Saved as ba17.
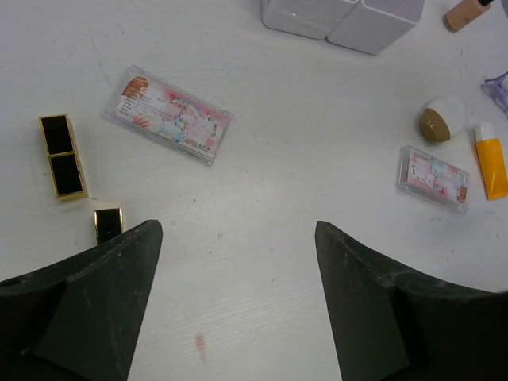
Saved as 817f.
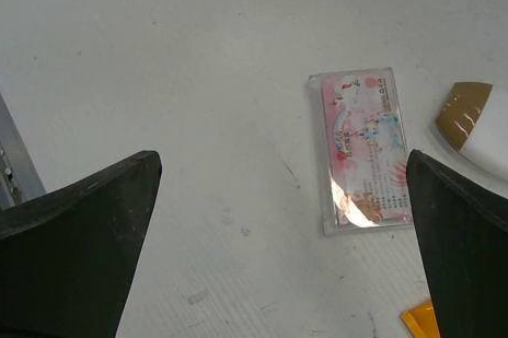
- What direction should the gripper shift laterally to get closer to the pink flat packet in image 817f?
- right
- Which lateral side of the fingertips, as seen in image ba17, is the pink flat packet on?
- left
